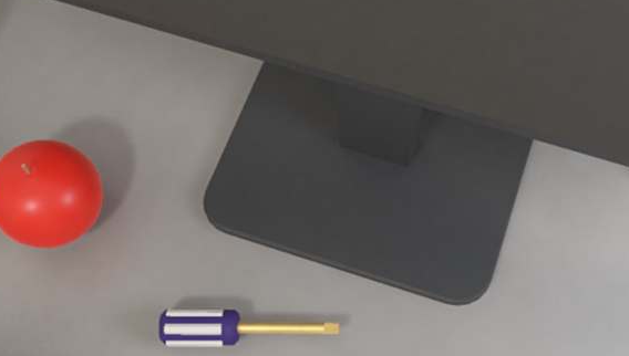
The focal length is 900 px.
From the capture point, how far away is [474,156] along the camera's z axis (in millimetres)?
668

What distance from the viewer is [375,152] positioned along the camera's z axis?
2.178 ft

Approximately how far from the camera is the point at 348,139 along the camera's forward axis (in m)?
0.662

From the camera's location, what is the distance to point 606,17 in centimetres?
42.5

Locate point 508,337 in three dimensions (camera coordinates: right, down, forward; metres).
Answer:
(0.136, 0.112, 0.618)

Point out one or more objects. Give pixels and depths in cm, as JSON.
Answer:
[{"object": "monitor", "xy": [480, 45], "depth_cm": 48.2}, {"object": "screwdriver", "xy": [225, 327], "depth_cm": 60.7}]

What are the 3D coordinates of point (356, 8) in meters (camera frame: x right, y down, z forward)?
(0.023, -0.093, 0.493)

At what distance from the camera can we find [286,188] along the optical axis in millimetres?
665

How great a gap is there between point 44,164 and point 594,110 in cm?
36.0

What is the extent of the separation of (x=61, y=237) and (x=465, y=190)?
11.37 inches

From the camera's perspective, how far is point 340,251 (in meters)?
0.642

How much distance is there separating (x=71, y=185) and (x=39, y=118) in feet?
0.391

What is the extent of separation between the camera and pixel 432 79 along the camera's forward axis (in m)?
0.529

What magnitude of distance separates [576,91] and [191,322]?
0.297 m

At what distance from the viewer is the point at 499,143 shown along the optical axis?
0.672 meters
